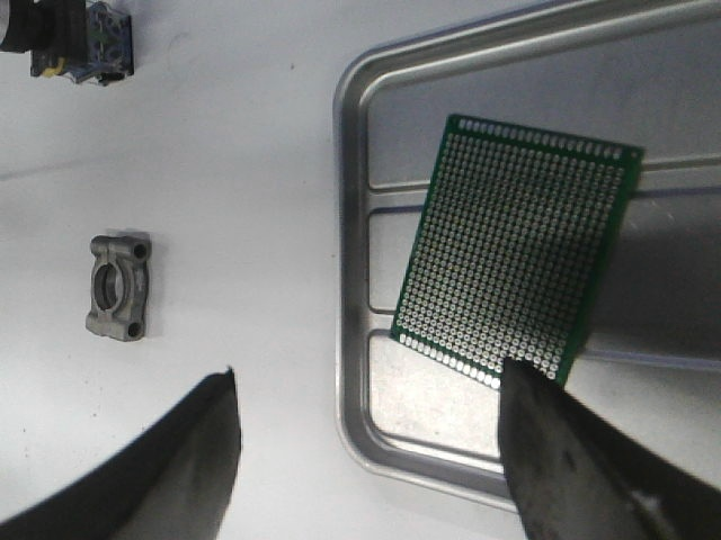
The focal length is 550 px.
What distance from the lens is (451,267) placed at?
18.1cm

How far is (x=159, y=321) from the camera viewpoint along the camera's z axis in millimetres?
282

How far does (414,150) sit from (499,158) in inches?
1.24

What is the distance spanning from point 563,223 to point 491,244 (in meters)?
0.022

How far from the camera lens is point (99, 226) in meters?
0.315

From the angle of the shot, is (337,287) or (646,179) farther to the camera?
(337,287)

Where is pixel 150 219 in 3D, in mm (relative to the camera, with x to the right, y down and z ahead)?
(-106, -19, 286)

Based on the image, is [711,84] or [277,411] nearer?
[711,84]

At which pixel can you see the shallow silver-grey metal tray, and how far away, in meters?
(373,147), 0.201 meters

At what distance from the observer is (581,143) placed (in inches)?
6.21

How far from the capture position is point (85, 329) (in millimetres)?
326

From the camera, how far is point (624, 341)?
0.152 m

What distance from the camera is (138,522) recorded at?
0.069 m

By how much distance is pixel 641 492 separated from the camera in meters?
0.069

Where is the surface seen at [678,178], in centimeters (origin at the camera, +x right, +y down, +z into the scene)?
(8.3, -2.0, 14.4)

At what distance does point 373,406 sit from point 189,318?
0.367ft

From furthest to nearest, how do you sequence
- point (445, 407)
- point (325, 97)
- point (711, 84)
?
point (325, 97) > point (445, 407) > point (711, 84)

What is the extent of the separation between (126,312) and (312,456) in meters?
0.127
